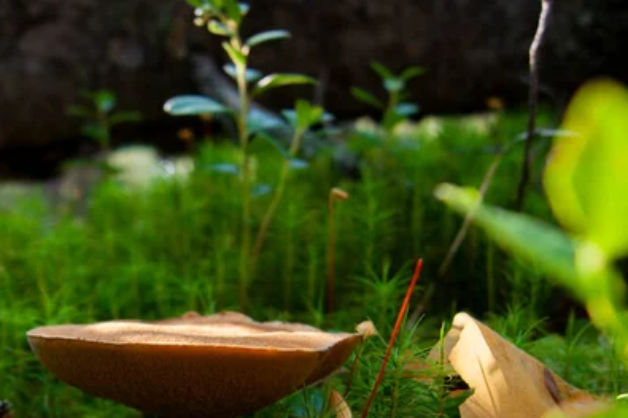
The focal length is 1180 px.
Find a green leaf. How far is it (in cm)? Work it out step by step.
Pixel: (604, 169)
Edges: (600, 80), (609, 256)
Size in the image = sqrt((609 - 600)**2 + (256 - 80)**2) = 176 px
True size ~ 2.7 cm
Depth = focal length * true size / size in the image = 1180 * 2.7 / 176 = 18.1 cm
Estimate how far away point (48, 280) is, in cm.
45.4
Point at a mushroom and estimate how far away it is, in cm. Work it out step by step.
Pixel: (193, 391)
Edges: (40, 359), (339, 366)
Size in the image = sqrt((339 - 40)**2 + (366 - 359)**2) = 299 px
True size ~ 7.2 cm
Depth = focal length * true size / size in the image = 1180 * 7.2 / 299 = 28.4 cm
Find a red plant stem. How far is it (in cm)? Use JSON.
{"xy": [369, 402], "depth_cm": 29.5}
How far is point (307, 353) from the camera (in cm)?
26.8
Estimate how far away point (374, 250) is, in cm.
45.1
